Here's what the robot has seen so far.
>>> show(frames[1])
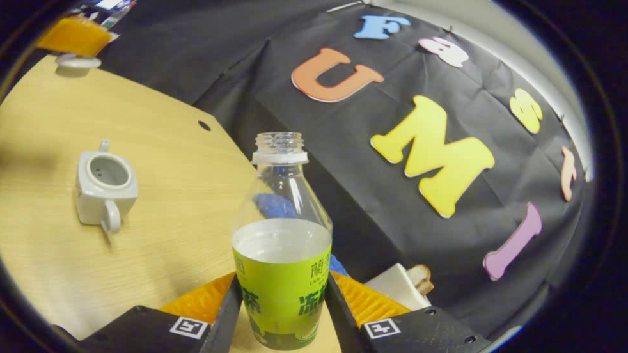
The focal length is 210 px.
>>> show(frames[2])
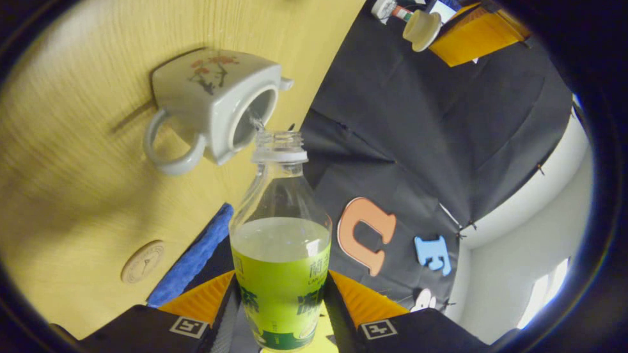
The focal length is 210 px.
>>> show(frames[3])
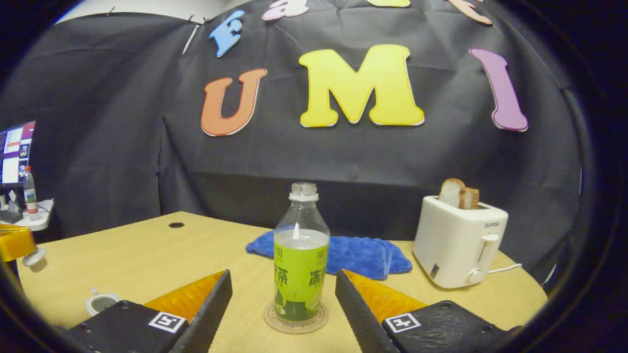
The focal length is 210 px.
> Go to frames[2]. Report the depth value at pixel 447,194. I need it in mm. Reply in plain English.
Relative to the camera, pixel 447,194 sits at a depth of 910 millimetres.
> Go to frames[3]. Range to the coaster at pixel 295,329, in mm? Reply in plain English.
As far as I can tell, the coaster at pixel 295,329 is 173 millimetres from the camera.
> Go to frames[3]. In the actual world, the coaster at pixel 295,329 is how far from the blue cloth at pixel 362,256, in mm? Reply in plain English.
Going straight from the coaster at pixel 295,329 to the blue cloth at pixel 362,256 covers 234 millimetres.
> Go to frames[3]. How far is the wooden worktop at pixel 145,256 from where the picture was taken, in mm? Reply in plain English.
The depth at the wooden worktop at pixel 145,256 is 298 millimetres.
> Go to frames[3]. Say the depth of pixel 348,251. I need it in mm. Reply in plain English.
The distance from the camera to pixel 348,251 is 396 millimetres.
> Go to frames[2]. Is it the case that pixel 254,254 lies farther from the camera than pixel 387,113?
No
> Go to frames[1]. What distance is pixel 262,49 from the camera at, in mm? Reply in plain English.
The distance from the camera to pixel 262,49 is 769 millimetres.
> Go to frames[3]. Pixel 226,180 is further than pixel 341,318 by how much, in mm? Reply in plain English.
The distance from the camera to pixel 226,180 exceeds that to pixel 341,318 by 429 millimetres.
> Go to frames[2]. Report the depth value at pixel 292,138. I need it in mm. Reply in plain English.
From the lens, pixel 292,138 is about 103 millimetres away.
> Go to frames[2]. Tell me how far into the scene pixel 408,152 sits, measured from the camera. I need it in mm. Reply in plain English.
Relative to the camera, pixel 408,152 sits at a depth of 927 millimetres.
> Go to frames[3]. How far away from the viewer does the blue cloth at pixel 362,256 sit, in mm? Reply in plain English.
The blue cloth at pixel 362,256 is at a depth of 375 millimetres.
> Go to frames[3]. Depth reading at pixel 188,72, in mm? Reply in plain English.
From the lens, pixel 188,72 is about 778 millimetres away.
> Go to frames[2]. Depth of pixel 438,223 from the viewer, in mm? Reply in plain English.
The camera is separated from pixel 438,223 by 1017 millimetres.
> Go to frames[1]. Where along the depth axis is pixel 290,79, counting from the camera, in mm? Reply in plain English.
The z-distance from the camera to pixel 290,79 is 677 millimetres.
